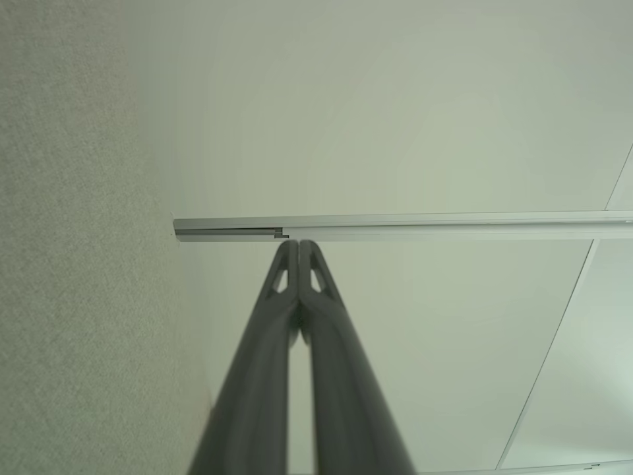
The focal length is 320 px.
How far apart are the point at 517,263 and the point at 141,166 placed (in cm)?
81.0

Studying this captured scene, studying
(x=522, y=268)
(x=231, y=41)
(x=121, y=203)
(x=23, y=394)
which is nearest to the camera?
(x=23, y=394)

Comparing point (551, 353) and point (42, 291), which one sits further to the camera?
point (551, 353)

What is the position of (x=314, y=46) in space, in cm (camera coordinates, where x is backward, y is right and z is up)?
(-57.8, -0.4, 35.0)

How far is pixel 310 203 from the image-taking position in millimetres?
715

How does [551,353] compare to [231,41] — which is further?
[551,353]

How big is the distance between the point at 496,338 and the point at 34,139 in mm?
1008

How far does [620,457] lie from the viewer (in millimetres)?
1079

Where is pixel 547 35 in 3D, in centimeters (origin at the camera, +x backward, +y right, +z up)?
(-57.9, 42.6, 37.3)

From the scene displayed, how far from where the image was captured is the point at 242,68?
1.931 feet

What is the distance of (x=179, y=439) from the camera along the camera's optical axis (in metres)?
0.39

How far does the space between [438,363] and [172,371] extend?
769 mm

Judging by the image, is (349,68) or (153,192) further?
(349,68)

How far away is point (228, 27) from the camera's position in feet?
1.83

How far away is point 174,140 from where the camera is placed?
0.64 m

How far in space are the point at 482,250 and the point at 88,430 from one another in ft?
2.52

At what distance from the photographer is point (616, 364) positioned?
901 mm

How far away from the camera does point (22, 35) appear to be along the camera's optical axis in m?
0.17

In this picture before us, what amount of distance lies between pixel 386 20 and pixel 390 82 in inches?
4.05

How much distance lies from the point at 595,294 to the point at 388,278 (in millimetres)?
512

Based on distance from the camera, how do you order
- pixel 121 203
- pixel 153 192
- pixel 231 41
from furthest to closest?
pixel 231 41, pixel 153 192, pixel 121 203

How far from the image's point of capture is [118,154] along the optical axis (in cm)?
27.6

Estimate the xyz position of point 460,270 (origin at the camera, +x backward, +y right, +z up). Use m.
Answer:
(-0.786, 0.344, -0.077)
